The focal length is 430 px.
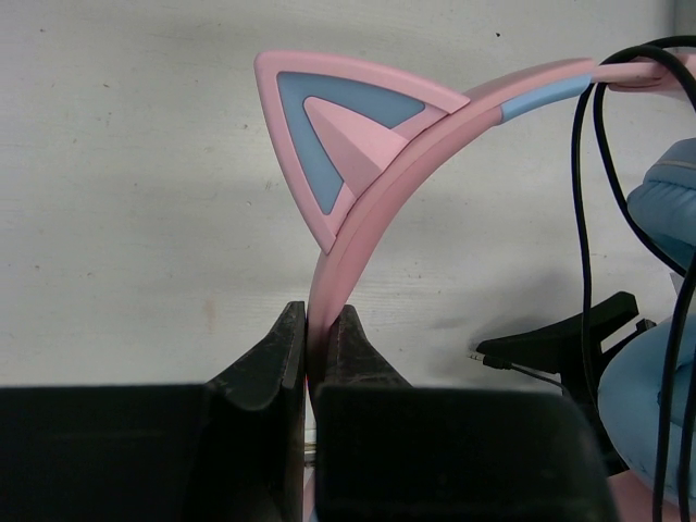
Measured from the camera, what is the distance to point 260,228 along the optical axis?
32.5 centimetres

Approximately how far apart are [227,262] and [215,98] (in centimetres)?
11.9

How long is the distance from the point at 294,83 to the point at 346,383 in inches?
2.72

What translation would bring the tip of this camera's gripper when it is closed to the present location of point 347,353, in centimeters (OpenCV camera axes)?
(0.7, 0.3, -5.3)

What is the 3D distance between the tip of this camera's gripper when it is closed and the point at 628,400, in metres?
0.125

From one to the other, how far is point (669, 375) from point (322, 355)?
0.134 metres

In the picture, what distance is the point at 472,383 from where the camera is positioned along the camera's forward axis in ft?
1.280

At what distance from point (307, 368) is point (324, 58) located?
3.09 inches

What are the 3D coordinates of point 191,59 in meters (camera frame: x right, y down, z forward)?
(-0.103, -0.143, 0.294)

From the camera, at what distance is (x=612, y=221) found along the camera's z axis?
0.390 metres

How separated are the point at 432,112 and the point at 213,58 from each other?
0.249m

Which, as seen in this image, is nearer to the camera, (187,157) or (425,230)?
(187,157)

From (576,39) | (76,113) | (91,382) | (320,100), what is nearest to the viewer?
(320,100)

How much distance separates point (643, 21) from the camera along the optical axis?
36.1 centimetres

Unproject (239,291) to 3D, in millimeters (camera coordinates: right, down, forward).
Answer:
(-77, 21, 330)

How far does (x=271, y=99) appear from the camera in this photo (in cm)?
10.2

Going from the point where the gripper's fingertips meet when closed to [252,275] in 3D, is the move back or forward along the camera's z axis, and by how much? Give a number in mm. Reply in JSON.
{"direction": "forward", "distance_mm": 181}

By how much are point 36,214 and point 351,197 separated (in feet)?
0.917

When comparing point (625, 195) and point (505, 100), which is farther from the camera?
point (625, 195)

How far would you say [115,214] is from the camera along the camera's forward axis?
0.991ft

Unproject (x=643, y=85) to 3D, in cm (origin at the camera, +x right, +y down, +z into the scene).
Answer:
(7.8, -4.6, 10.9)

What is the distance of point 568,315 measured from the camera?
39.9 cm

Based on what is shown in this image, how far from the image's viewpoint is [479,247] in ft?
1.203

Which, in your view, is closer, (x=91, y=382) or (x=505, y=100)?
(x=505, y=100)

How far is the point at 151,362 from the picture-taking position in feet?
1.069

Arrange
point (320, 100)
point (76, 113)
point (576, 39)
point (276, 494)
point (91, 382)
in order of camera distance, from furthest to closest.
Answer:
point (576, 39) → point (91, 382) → point (76, 113) → point (320, 100) → point (276, 494)

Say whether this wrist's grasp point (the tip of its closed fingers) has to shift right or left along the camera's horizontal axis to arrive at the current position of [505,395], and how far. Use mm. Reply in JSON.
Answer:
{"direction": "right", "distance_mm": 19}
